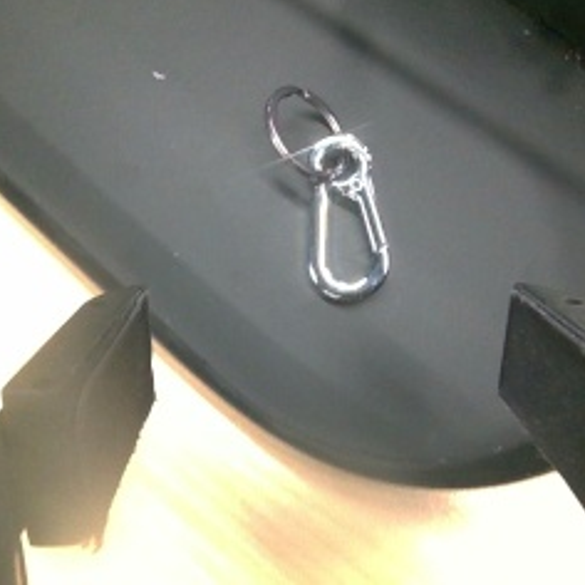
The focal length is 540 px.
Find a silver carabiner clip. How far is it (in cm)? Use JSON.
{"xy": [335, 167], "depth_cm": 16.5}
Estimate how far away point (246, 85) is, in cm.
17.2
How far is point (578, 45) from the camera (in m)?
0.168
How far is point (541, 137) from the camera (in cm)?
16.5
